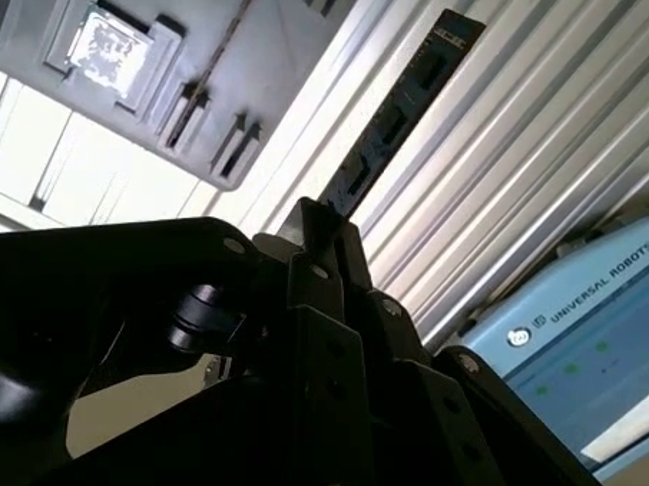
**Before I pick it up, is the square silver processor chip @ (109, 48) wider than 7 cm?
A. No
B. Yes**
A

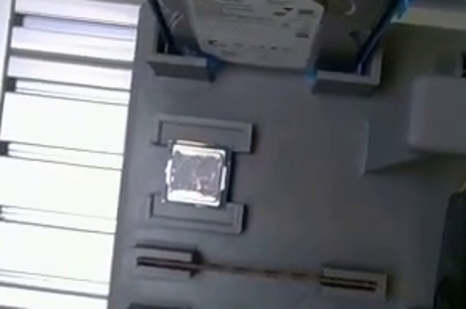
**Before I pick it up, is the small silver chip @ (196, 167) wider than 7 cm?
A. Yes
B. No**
B

